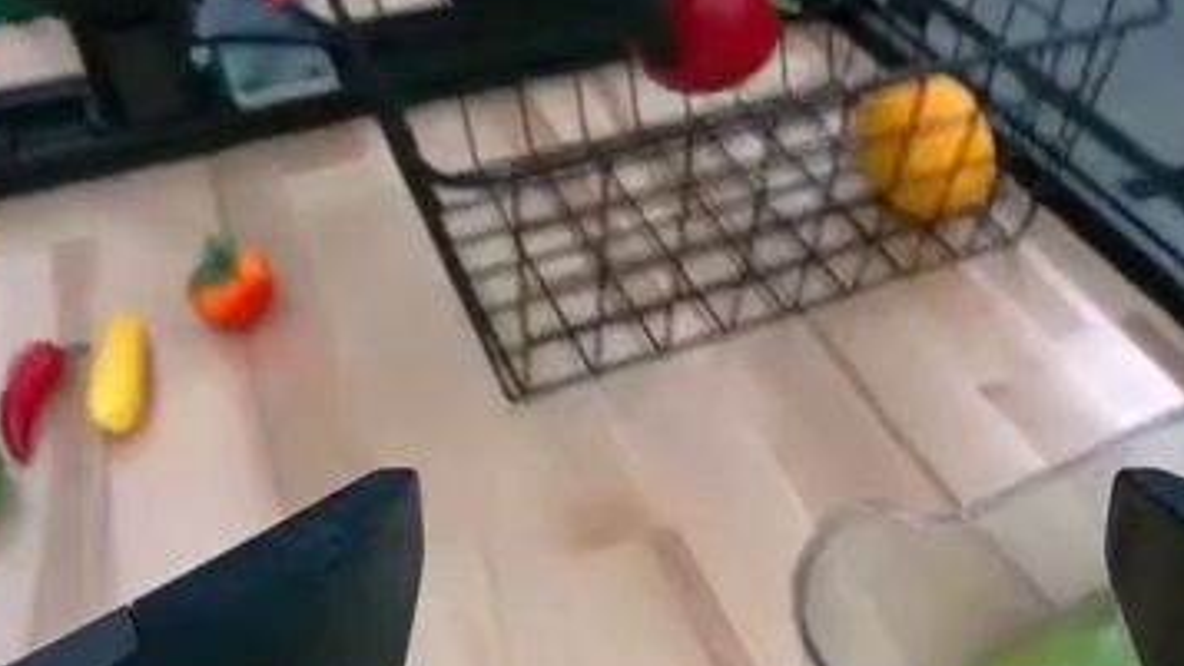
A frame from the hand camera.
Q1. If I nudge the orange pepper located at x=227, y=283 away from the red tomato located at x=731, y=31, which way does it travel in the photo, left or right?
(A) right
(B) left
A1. (B)

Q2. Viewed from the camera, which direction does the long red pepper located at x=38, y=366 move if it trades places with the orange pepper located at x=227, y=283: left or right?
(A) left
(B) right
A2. (B)

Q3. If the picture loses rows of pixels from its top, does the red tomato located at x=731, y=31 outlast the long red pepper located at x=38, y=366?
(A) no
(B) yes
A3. (A)

